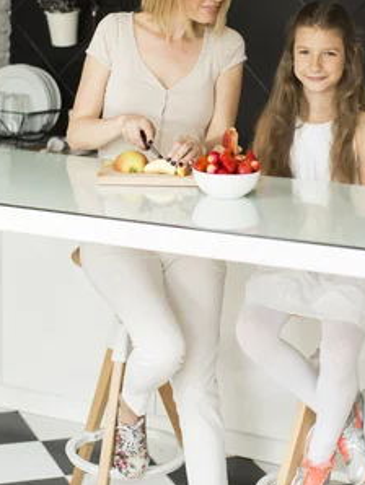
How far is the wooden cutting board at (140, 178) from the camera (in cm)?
278.1
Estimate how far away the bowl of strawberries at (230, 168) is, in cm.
267.8
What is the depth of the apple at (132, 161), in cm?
283.8
